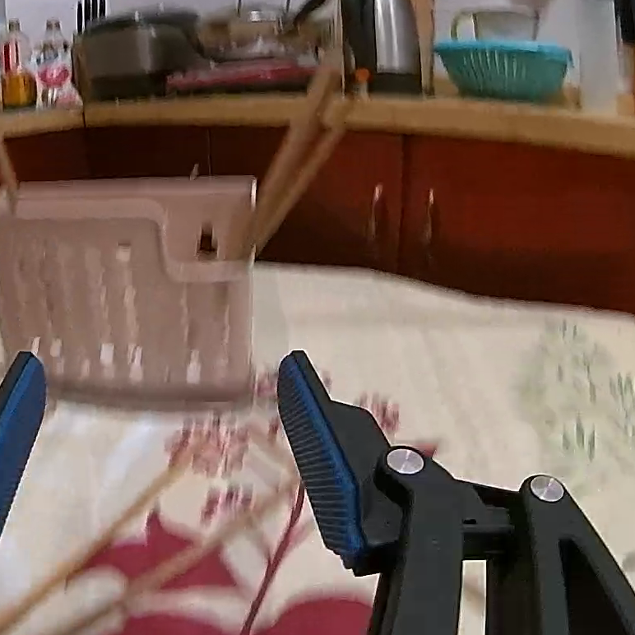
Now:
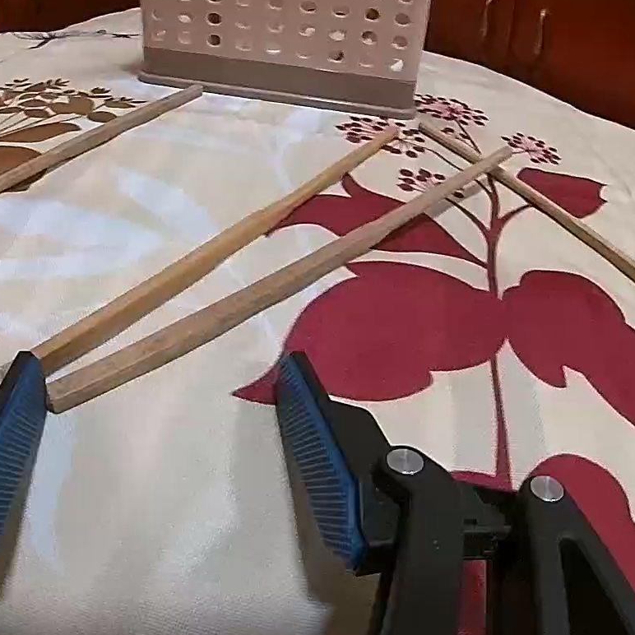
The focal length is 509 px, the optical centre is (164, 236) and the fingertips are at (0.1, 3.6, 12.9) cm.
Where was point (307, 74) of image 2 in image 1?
[142, 388]
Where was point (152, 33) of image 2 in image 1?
[10, 351]
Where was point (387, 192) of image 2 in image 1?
[185, 527]
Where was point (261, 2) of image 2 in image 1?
[91, 330]
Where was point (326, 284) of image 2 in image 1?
[101, 632]
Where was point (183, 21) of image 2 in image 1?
[30, 343]
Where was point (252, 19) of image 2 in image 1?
[87, 343]
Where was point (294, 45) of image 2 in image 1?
[126, 365]
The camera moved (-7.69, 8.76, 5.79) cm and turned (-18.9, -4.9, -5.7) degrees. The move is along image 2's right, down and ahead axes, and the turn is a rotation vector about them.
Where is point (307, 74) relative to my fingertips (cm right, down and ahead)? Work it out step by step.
Match in image 1: (142, 388)
Lens distortion: too large to triangulate
Estimated depth ≈ 28.7 cm
Right of the camera ≈ 8.6 cm
Down from the camera ≈ -9.8 cm
Offset = (right, down, depth) - fingertips = (8.6, -9.8, 28.7) - (0.1, 3.6, 12.9) = (8.5, -13.4, 15.8) cm
Between the fingers? no
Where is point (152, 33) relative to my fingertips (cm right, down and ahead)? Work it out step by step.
Match in image 1: (10, 351)
Lens distortion: too large to triangulate
Estimated depth ≈ 31.3 cm
Right of the camera ≈ -0.7 cm
Down from the camera ≈ -13.2 cm
Offset = (right, down, depth) - fingertips = (-0.7, -13.2, 31.3) - (0.1, 3.6, 12.9) = (-0.8, -16.8, 18.4) cm
Between the fingers? no
